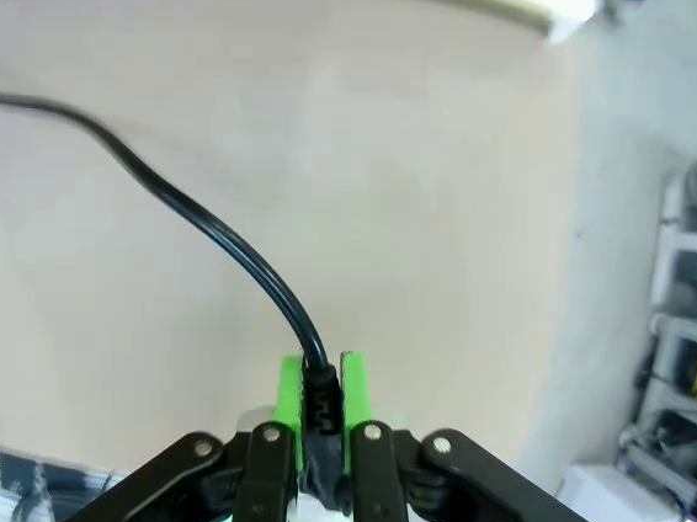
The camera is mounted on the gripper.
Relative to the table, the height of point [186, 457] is twenty-four centimetres.
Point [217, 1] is zero centimetres above the table.
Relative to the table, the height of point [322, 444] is twenty-one centimetres.
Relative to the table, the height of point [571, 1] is five centimetres.
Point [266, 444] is twenty-four centimetres above the table.
